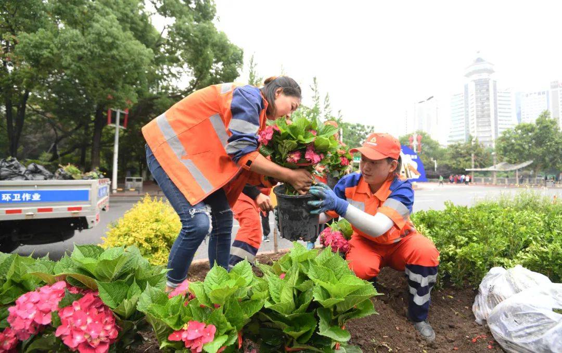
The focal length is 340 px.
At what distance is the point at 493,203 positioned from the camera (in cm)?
501

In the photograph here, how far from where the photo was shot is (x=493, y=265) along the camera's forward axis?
2613 millimetres

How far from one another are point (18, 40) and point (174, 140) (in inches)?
549

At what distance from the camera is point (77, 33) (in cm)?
1230

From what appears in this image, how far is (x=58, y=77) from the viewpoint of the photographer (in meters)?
15.7

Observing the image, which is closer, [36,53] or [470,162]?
[36,53]

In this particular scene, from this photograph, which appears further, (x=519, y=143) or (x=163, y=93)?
(x=519, y=143)

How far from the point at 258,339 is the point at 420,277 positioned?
1.26 meters

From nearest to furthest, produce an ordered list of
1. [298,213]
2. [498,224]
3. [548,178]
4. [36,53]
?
1. [298,213]
2. [498,224]
3. [36,53]
4. [548,178]

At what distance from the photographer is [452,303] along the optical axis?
2.50 meters

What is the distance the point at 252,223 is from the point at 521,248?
2185 mm

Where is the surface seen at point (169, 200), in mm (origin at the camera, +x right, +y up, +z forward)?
(-687, -146, 2096)

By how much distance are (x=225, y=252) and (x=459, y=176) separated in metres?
56.8

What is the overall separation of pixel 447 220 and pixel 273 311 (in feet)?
7.88

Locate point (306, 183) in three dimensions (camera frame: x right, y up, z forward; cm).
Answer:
(15, -4, 198)

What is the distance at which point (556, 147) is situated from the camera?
38875 millimetres

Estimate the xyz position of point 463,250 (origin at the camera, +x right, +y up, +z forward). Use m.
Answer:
(1.34, -0.54, 2.49)

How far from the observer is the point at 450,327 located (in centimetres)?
222

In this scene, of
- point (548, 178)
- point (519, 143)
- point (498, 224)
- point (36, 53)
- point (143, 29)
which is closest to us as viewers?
point (498, 224)

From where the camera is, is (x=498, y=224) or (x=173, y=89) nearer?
(x=498, y=224)

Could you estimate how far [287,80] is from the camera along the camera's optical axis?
2.17 metres

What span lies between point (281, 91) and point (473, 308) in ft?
6.47

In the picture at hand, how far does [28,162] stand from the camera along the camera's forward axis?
15.5 meters
